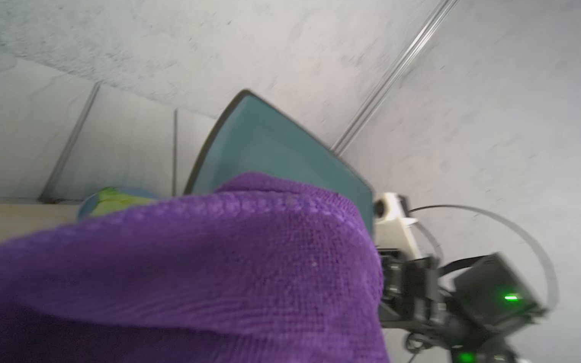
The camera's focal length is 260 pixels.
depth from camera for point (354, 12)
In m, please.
0.586
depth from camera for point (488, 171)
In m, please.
0.595
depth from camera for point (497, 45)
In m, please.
0.578
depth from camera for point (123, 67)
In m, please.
0.484
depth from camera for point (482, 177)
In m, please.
0.604
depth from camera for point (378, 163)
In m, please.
0.811
